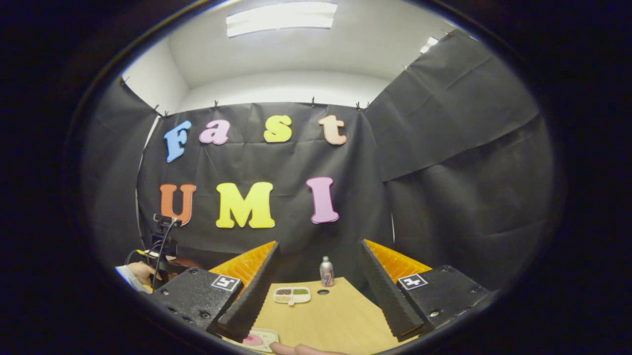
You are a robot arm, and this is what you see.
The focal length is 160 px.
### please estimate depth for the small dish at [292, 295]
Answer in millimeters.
About 506 millimeters

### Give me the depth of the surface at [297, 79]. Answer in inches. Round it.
About 62 inches

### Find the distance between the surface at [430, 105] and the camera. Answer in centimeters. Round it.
About 57 centimeters

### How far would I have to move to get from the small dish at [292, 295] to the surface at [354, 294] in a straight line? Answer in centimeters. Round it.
About 27 centimeters

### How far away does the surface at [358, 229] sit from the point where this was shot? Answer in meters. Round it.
About 0.89 meters

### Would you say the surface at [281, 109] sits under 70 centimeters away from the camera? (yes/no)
No

